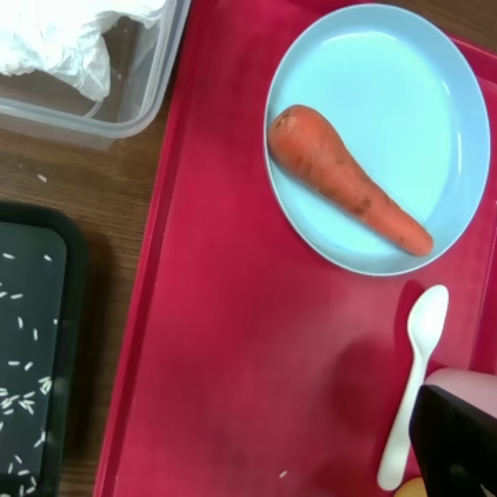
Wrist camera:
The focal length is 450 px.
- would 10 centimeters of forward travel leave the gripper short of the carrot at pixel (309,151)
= Yes
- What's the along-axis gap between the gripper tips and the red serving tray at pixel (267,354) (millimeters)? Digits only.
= 174
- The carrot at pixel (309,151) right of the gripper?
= Yes
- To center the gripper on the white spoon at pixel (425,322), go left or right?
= right
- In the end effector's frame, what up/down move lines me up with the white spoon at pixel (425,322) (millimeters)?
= 123 down
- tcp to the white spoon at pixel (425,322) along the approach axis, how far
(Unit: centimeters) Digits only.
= 20.6
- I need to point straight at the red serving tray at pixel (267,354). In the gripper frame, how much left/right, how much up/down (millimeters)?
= 48 right; 127 down
